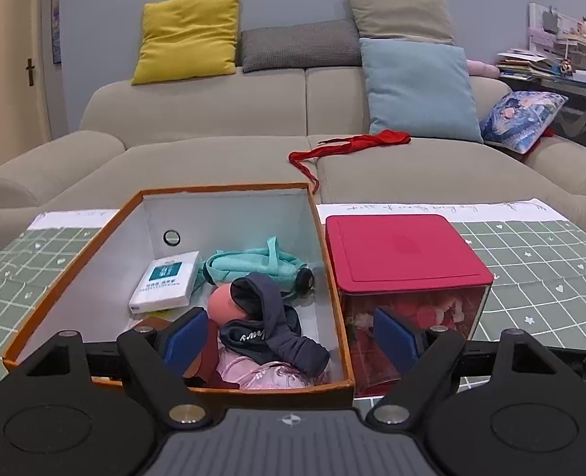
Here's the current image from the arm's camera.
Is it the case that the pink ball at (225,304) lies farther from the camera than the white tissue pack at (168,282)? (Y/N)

N.

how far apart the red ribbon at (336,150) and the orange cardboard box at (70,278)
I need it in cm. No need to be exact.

Roughly 76 cm.

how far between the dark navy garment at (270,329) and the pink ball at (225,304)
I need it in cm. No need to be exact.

Roughly 5 cm.

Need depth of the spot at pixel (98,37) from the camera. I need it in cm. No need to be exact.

Roughly 123 cm.

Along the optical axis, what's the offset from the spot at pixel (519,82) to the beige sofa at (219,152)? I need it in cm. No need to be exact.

Roughly -19 cm.

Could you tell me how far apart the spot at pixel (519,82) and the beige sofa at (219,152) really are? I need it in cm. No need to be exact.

Roughly 129 cm.

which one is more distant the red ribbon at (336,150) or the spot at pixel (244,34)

The spot at pixel (244,34).

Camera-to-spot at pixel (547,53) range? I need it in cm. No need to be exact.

Roughly 119 cm.

